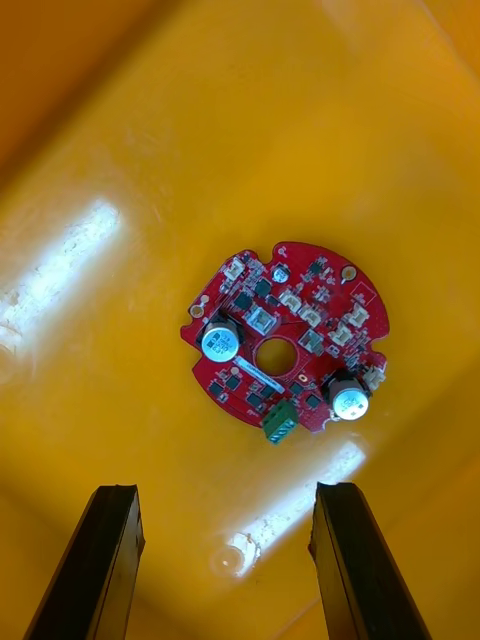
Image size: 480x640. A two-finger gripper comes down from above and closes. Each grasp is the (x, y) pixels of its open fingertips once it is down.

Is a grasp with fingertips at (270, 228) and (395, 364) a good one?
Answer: Yes

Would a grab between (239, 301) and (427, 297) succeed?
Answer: No

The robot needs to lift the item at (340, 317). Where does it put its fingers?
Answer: [[189, 365], [335, 233]]

